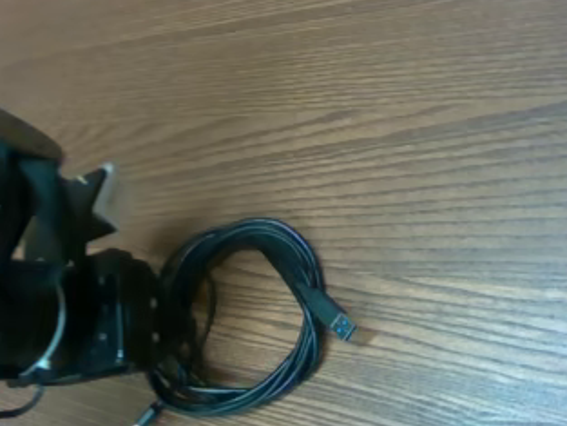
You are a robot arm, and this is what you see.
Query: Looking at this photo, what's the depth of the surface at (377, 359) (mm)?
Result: roughly 359mm
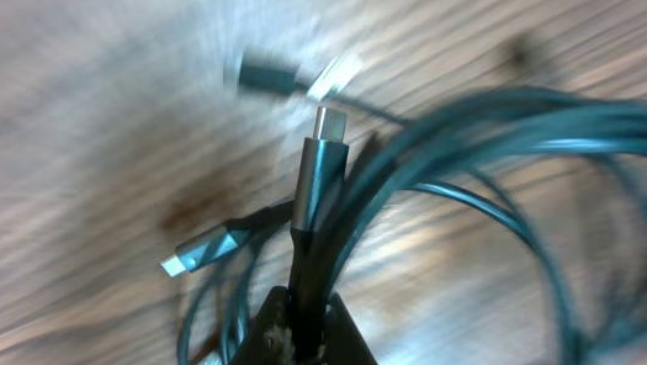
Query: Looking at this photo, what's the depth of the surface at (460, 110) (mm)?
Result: roughly 176mm
